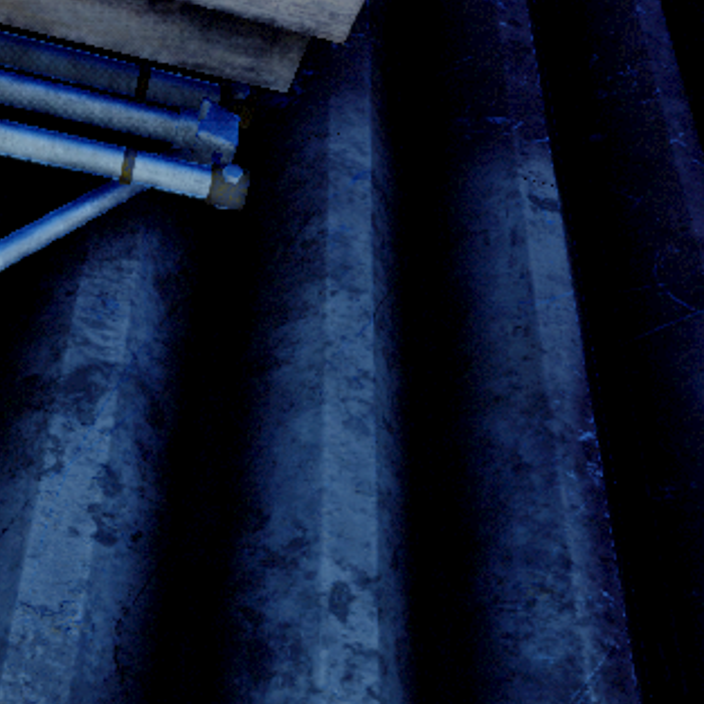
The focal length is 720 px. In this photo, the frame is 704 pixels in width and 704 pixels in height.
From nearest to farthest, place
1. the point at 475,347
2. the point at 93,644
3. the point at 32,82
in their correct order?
the point at 93,644 < the point at 32,82 < the point at 475,347

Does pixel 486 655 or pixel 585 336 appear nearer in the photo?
pixel 486 655

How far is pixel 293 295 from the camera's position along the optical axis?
1551mm

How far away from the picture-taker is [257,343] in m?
1.53

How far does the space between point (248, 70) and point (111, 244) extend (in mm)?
425

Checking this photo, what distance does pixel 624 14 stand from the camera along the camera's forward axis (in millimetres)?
2464

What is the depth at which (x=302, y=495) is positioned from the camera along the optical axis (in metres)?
1.34

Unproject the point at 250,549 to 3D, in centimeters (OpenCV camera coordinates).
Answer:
(-20, 37, 132)

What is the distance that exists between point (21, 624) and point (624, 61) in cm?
228

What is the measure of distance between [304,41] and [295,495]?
0.83 meters

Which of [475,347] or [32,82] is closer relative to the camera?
[32,82]

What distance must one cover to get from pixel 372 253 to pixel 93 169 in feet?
2.06

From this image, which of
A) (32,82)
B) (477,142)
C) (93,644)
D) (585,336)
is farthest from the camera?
(477,142)

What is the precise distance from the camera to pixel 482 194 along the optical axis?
75.6 inches

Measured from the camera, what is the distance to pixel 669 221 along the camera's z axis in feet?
6.89

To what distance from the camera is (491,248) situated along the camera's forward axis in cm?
184

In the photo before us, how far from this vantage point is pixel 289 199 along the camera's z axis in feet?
5.51

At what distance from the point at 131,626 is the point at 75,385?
427mm

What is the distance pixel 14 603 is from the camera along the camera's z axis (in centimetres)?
104

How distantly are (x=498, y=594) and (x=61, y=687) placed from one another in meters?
0.85

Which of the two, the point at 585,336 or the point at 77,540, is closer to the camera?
the point at 77,540

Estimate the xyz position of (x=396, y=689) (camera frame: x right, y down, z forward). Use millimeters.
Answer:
(66, 589, 1284)

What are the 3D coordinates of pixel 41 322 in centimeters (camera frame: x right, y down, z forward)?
(-60, -6, 130)
